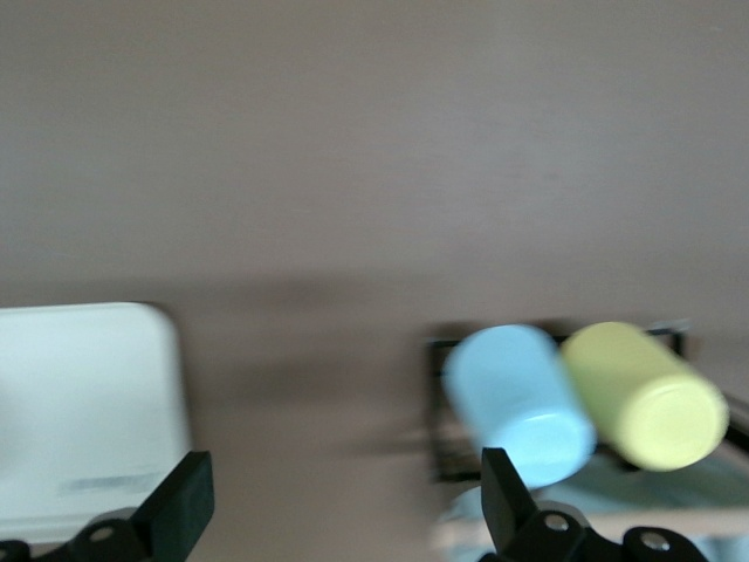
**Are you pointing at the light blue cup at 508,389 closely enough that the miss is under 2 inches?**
No

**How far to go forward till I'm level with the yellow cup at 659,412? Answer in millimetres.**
Looks like 80 millimetres.

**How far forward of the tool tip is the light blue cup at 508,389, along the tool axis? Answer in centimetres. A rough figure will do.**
Roughly 10 centimetres.

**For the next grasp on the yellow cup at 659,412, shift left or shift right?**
Right!

